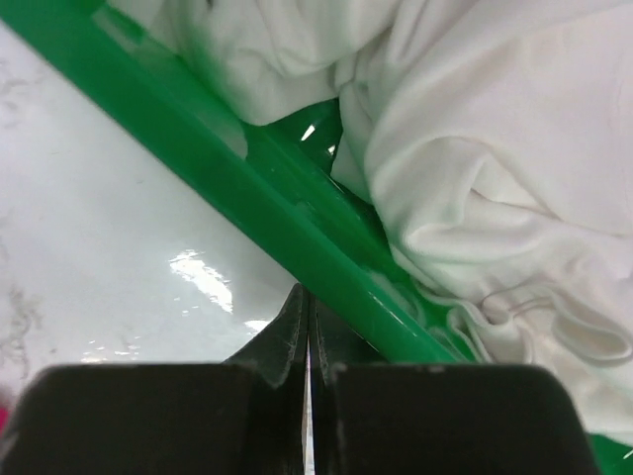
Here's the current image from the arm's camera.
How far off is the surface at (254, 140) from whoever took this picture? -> 12.6 cm.
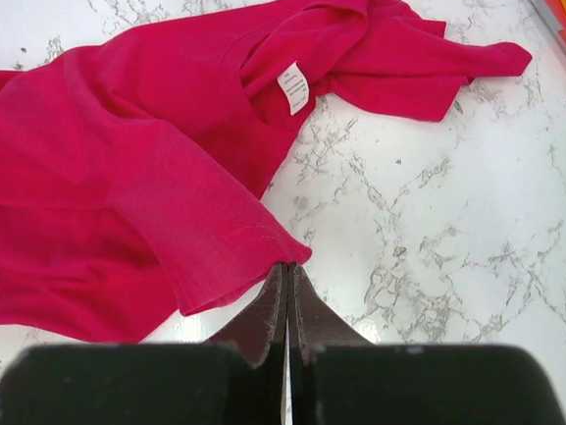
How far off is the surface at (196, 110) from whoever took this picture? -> 34.0 cm.
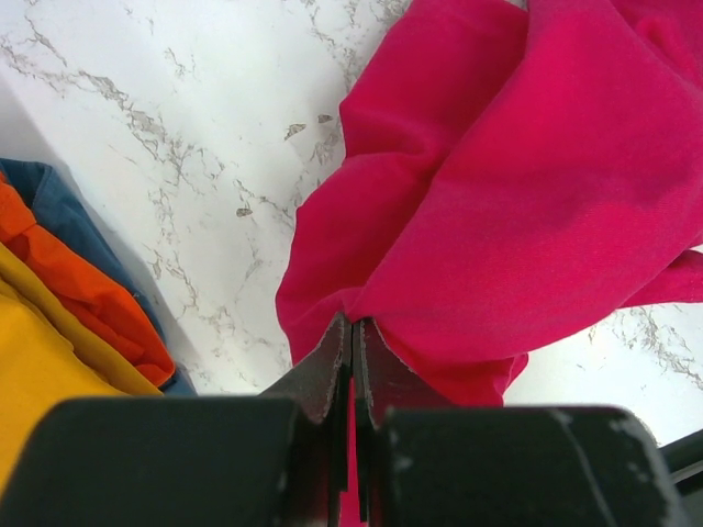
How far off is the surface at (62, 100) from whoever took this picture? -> 27.7 cm.
